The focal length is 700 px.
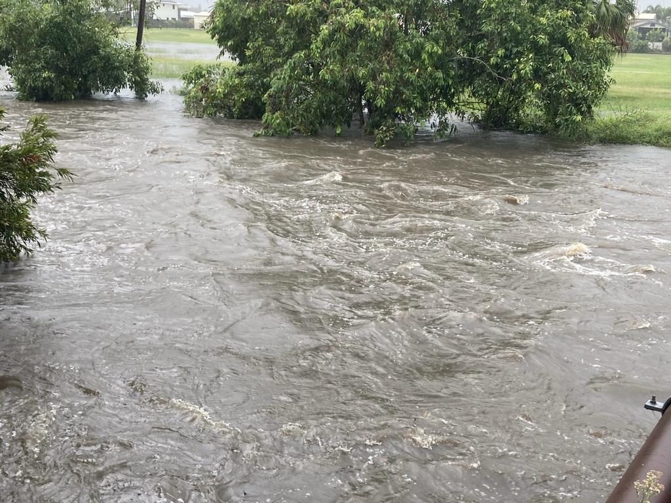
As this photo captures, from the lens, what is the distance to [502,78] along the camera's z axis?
50.9 feet

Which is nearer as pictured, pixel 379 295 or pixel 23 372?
pixel 23 372

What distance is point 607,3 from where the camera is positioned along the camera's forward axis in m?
18.3

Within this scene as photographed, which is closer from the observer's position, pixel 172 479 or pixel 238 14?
pixel 172 479

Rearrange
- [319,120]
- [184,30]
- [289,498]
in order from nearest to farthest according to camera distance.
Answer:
[289,498] → [319,120] → [184,30]

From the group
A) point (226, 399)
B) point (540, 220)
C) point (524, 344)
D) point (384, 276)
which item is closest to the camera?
point (226, 399)

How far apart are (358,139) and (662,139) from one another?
722 centimetres

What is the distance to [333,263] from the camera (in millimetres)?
8406

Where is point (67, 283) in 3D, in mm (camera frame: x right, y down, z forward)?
(-2844, 344, 7453)

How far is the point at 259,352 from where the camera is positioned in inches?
243

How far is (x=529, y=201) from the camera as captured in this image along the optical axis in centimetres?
1180

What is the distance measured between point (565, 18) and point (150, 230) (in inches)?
403

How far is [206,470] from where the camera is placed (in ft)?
14.9

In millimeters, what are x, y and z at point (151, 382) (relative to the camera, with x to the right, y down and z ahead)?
(-1464, 1038, 5582)

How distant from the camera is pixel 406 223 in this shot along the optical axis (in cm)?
1020

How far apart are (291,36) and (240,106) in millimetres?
3075

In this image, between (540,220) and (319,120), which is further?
(319,120)

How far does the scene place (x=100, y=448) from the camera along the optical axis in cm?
470

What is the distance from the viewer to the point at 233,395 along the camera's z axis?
5453 mm

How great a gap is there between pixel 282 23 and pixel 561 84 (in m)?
6.54

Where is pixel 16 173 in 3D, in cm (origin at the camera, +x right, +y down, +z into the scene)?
(-303, -74, 668)

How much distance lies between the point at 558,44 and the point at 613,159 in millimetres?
2749

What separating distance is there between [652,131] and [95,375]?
51.1ft
